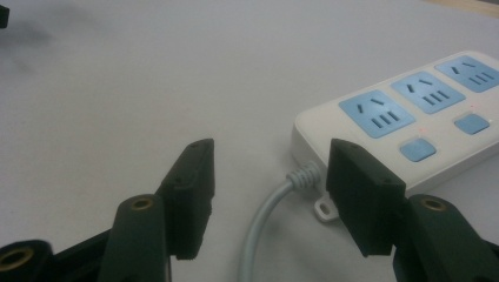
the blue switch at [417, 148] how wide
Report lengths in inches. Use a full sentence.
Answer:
The real-world width of the blue switch at [417, 148] is close to 0.5 in.
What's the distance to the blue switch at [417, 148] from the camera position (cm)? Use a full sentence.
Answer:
The distance between the lens and the blue switch at [417, 148] is 13.8 cm.
